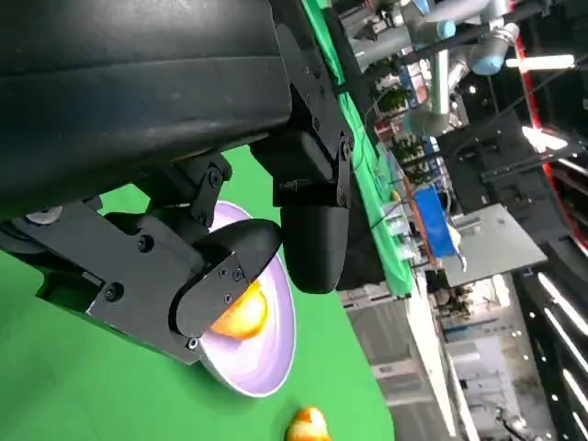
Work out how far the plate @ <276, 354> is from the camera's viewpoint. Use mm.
Roughly 402 mm from the viewpoint.

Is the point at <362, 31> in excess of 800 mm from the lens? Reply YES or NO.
YES

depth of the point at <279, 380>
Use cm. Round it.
36 cm or so.

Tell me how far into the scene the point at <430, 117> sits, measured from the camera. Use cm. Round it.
Roughly 167 cm from the viewpoint.

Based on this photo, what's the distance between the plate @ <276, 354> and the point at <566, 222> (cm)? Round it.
approx 230 cm

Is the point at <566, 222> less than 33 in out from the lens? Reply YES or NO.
NO

